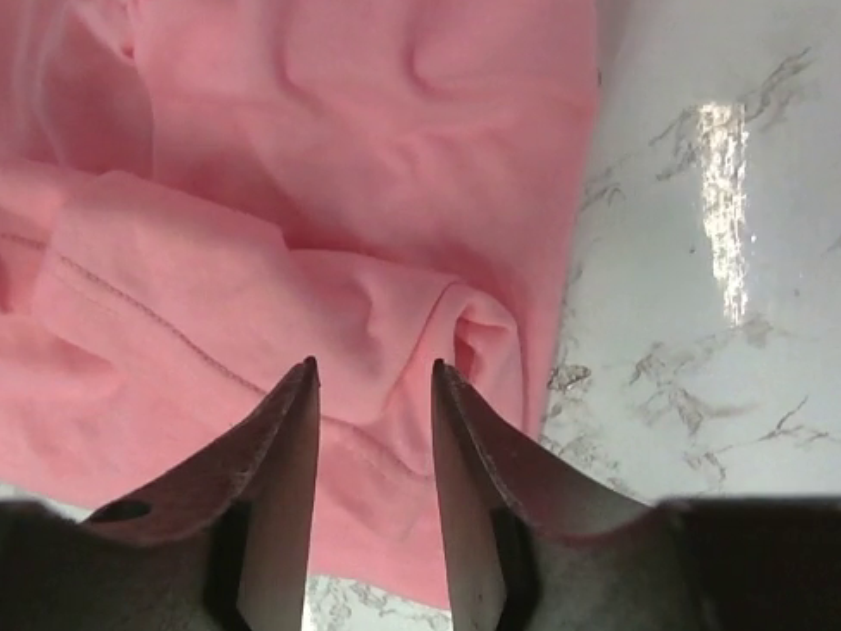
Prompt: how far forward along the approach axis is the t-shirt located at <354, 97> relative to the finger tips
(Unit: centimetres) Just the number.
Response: 6.7

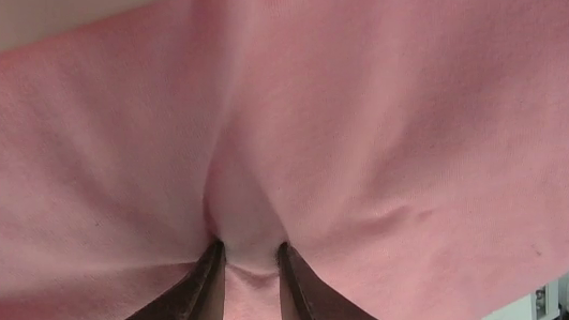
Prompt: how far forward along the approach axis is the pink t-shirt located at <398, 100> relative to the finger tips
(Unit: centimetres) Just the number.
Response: 3.5

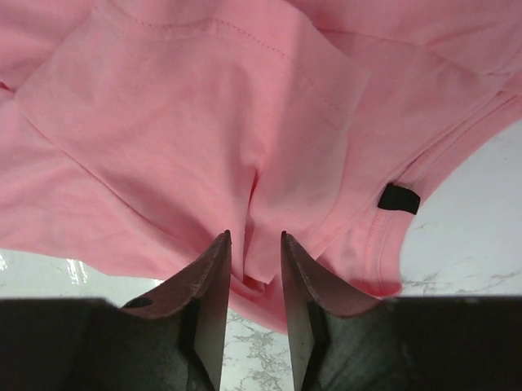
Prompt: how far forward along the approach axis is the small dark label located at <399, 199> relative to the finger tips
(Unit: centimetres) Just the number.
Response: 3.2

